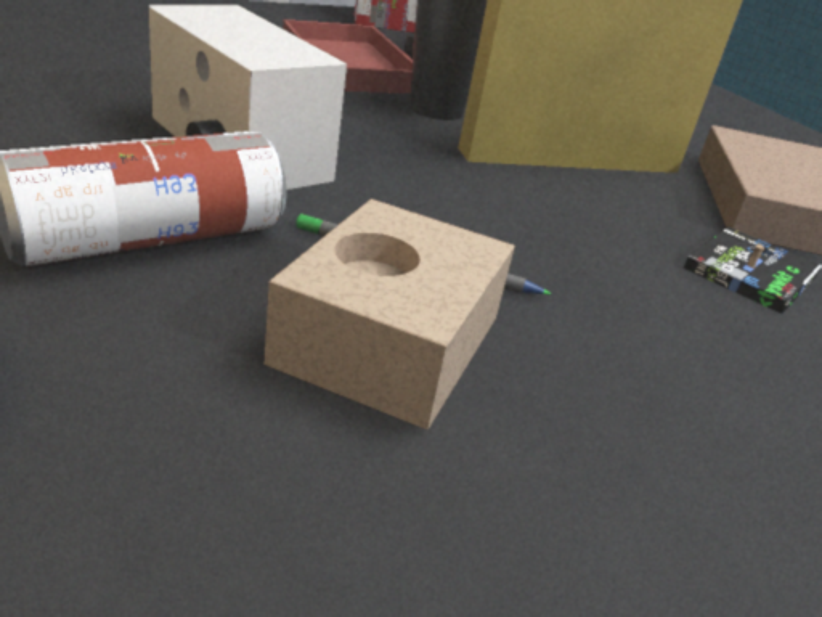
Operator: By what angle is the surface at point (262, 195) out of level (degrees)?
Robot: 80
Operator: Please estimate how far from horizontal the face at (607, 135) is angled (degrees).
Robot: 90
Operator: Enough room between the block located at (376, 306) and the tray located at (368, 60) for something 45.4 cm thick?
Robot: No
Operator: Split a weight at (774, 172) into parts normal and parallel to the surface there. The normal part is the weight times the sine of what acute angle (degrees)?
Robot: 90
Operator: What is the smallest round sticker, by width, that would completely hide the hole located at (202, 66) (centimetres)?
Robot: 1.8
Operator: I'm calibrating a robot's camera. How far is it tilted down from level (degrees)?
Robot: 33
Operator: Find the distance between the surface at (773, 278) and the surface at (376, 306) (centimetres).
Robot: 27.8
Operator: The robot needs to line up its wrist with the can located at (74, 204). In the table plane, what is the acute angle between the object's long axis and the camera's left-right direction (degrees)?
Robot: 34
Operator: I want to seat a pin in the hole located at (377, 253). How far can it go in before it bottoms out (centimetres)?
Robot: 1.5
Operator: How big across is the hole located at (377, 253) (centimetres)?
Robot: 3.8
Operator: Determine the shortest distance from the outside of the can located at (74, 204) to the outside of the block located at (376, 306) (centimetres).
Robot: 4.8
